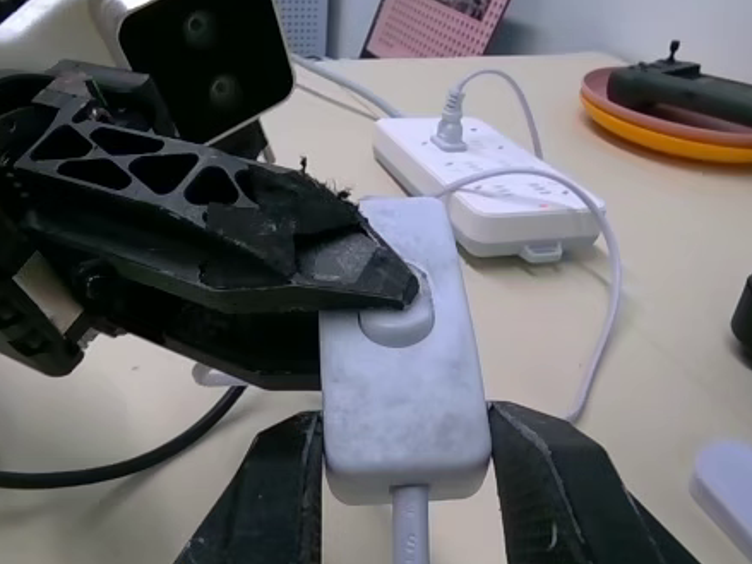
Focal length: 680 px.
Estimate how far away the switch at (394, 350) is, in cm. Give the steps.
Real size ≈ 2.3 cm
Edge pixels: (321, 354), (477, 346)
Size in pixels = √((477 - 321)² + (354 - 346)²) = 156 px
Depth = focal length · real size / size in pixels = 680 · 2.3 / 156 = 10.0 cm
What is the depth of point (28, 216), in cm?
11.6
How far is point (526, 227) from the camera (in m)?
0.374
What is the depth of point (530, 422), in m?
0.088
